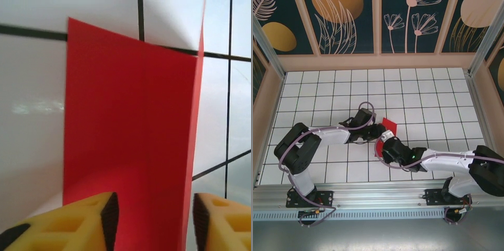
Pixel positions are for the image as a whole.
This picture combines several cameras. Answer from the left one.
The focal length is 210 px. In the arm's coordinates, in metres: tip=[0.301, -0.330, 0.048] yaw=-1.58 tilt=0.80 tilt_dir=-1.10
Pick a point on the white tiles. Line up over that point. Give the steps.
White tiles: pixel (23, 104)
Where the gripper would land: (112, 179)
Error right in the image: about -0.042 m
Error up in the image: about 0.044 m
Image right, in the arm's axes = (cos(yaw), sin(yaw)) = (cos(-1.58), sin(-1.58)) = (-0.009, -1.000)
Image up, in the arm's axes = (-sin(yaw), cos(yaw)) = (1.000, -0.009)
Move = error right * image right + error up * image up = -0.042 * (-0.009, -1.000) + 0.044 * (1.000, -0.009) = (0.044, 0.042) m
New position = tip + move = (0.301, -0.330) + (0.044, 0.042) = (0.345, -0.288) m
Length of the move = sqrt(0.044^2 + 0.042^2) = 0.061 m
Lined up to begin with (within 0.02 m)? 0.061 >= 0.02, so no
